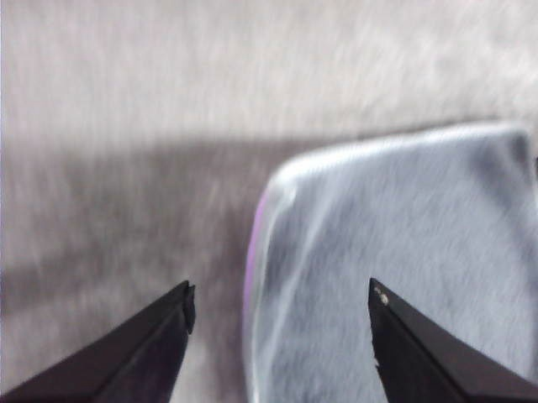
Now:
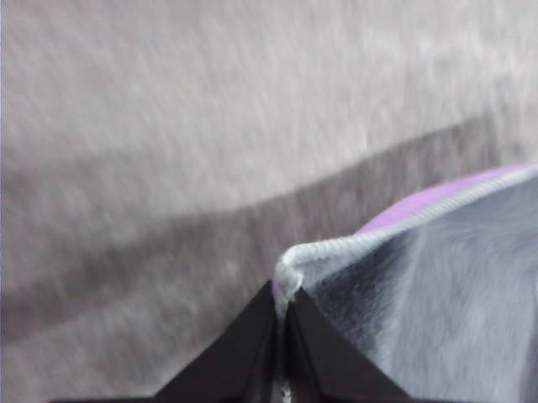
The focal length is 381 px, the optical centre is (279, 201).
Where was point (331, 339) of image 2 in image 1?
on the gripper
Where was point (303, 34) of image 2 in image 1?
[291, 32]
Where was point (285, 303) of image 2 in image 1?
on the gripper
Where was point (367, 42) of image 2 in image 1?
[361, 40]
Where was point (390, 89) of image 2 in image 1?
[385, 86]
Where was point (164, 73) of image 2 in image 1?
[149, 64]
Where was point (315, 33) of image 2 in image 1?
[305, 30]
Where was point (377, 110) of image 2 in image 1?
[370, 106]
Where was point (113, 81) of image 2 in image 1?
[100, 71]
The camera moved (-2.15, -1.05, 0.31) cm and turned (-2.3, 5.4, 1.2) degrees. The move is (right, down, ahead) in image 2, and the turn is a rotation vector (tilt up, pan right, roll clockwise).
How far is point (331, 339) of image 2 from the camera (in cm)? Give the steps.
In image 1: it moves with the camera, so can't triangulate
Depth by eye ~ 8.7 cm
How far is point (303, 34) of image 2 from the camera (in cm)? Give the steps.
In image 1: (291, 32)
Lens distortion: small
With the camera's turn undone = (291, 32) rotated by (2.3, -5.4, -1.2) degrees = (251, 13)
Shift in x = 251 - 303 = -52 px
Pixels from centre = 251 - 279 = -28 px
Depth = (focal length * move right - pixels from centre * move ahead) / shift = (381 * (-2.15) - (-28) * 0.31) / (-52) = (-819.15 - (-8.68)) / (-52) = -810.47 / (-52) = 15.6 cm
